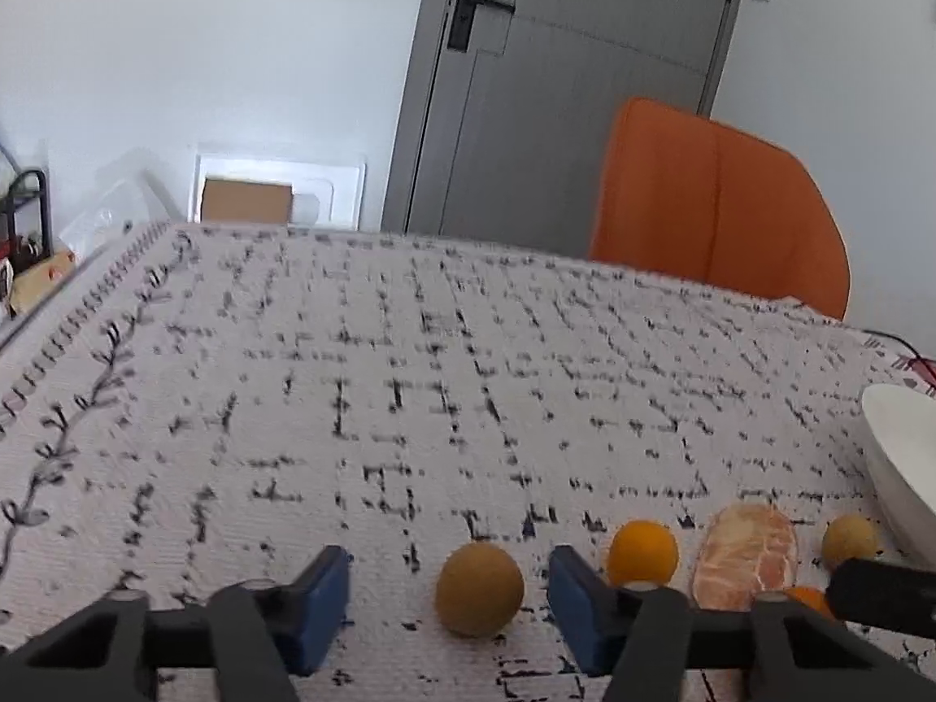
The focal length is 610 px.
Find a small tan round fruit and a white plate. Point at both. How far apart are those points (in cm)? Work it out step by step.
Small tan round fruit: pixel (478, 590), depth ≈ 16.2 cm
White plate: pixel (920, 442), depth ≈ 30.4 cm
Difference in the image plane ≈ 29.6 cm
Depth difference = 30.4 - 16.2 = 14.2 cm
Total distance = √(difference in the image plane² + depth difference²) = √(29.6² + 14.2²) = 32.8 cm
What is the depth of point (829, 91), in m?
1.056
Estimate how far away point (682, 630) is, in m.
0.085
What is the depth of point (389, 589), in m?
0.175
